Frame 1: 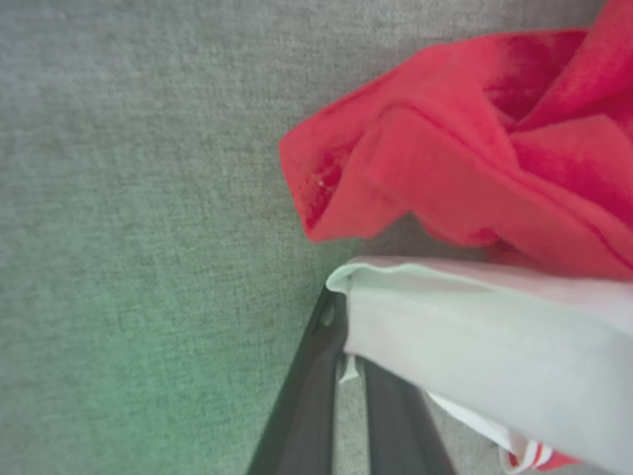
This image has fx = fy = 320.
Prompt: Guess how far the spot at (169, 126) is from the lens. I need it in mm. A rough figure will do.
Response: About 72 mm from the camera.

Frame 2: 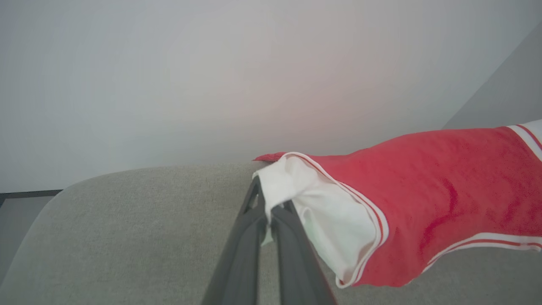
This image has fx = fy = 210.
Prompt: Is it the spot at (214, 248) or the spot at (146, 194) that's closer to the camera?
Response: That's the spot at (214, 248).

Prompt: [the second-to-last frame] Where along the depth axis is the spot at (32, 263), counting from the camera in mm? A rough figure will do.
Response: The camera is 78 mm from the spot at (32, 263).

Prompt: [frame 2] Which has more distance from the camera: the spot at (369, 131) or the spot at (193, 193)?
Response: It's the spot at (369, 131).

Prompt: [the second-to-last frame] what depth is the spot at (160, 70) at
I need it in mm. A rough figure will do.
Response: 69 mm from the camera.

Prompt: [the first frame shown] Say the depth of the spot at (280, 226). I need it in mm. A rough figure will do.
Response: 82 mm from the camera.

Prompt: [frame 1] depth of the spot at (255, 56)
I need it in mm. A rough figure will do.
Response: About 69 mm.

